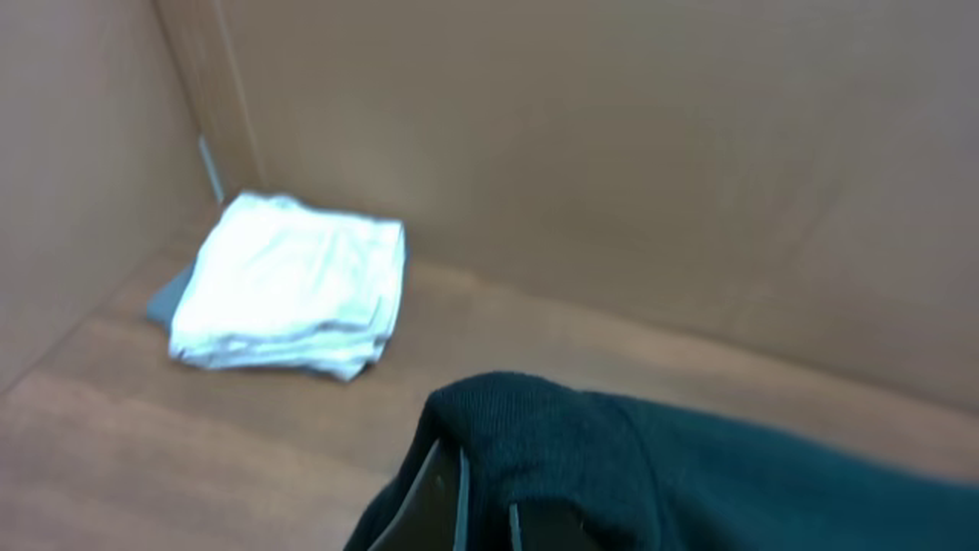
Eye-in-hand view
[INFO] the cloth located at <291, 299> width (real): 27.6 centimetres
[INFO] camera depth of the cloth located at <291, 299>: 67.1 centimetres
